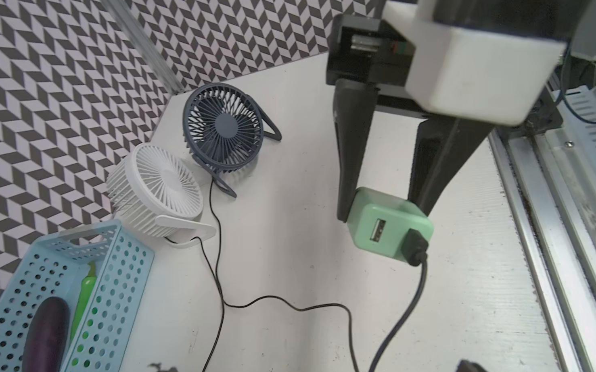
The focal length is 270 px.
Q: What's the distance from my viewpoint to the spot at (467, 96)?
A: roughly 88 mm
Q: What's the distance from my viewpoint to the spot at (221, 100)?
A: roughly 452 mm
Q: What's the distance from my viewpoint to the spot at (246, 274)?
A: roughly 371 mm
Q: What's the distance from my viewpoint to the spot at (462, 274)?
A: roughly 301 mm
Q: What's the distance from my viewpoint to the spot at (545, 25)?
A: roughly 79 mm
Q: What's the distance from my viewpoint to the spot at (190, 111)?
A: roughly 425 mm
